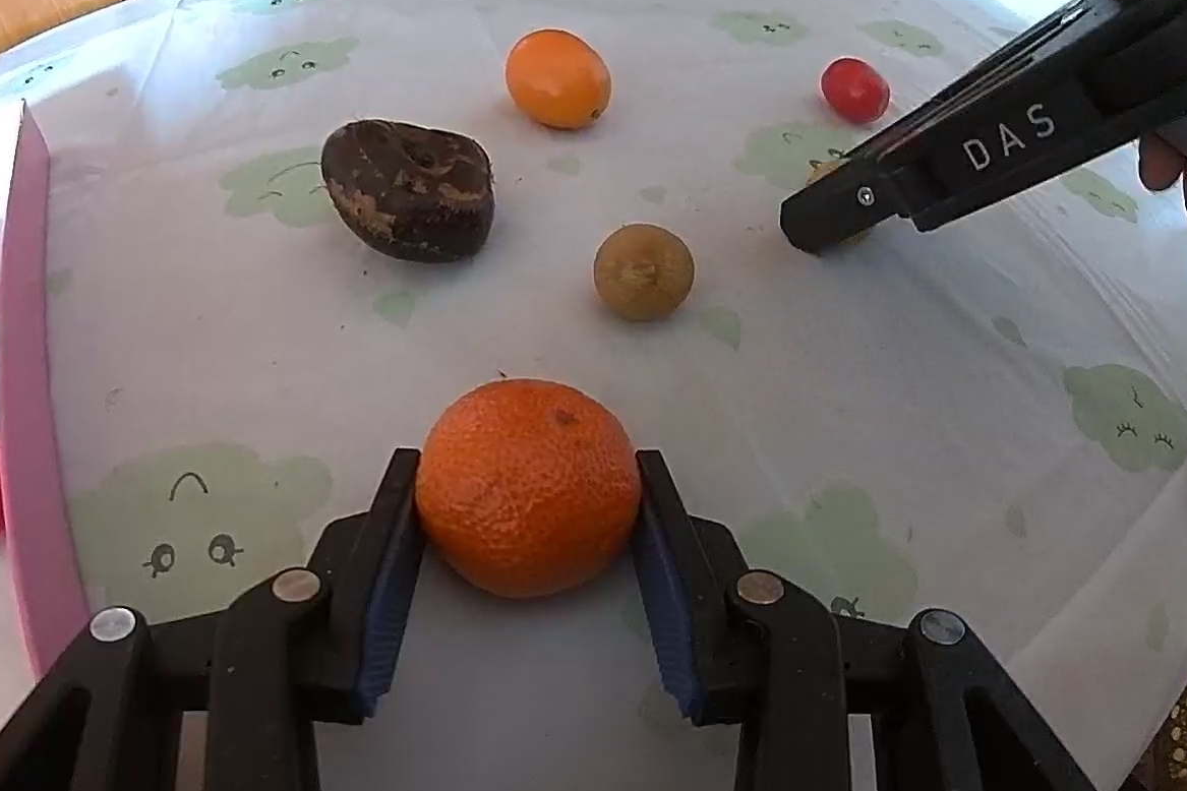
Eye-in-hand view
**With the camera looking straight north, which compass direction, east or west, leads from the brown round fruit @ (644, 266) toward the tomato @ (853, 87)?
A: west B: east**
B

**Would the tomato @ (853, 87) mostly fit inside a crop of the image's left half?
A: yes B: no**
B

**Which is nearer to bumping into the top border of the picture: the brown round fruit @ (644, 266) or the tomato @ (853, 87)?
A: the brown round fruit B: the tomato**
B

**If you kept only the pixel columns with index below width / 2, would the dark fruit @ (413, 193) still be visible?
A: yes B: no**
A

**Should the photographer's focus distance for the dark fruit @ (413, 193) be set farther or nearer compared with that for the large orange @ (526, 477)?
A: farther B: nearer**
A

